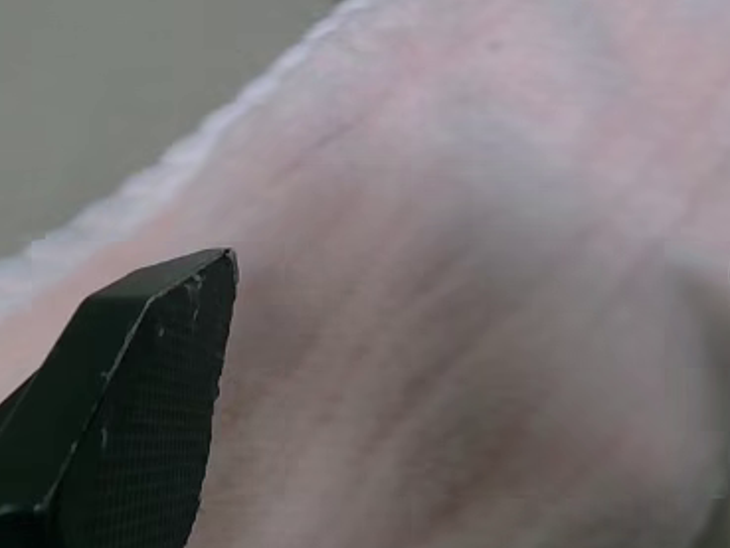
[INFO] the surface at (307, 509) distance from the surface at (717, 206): 0.095 m
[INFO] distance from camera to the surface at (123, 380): 0.070 m
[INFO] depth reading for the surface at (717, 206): 0.148 m
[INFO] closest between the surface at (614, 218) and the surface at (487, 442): the surface at (487, 442)
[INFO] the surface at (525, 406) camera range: 0.129 m
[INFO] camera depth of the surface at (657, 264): 0.142 m
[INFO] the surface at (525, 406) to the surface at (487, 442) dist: 0.009 m
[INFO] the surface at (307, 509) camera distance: 0.125 m
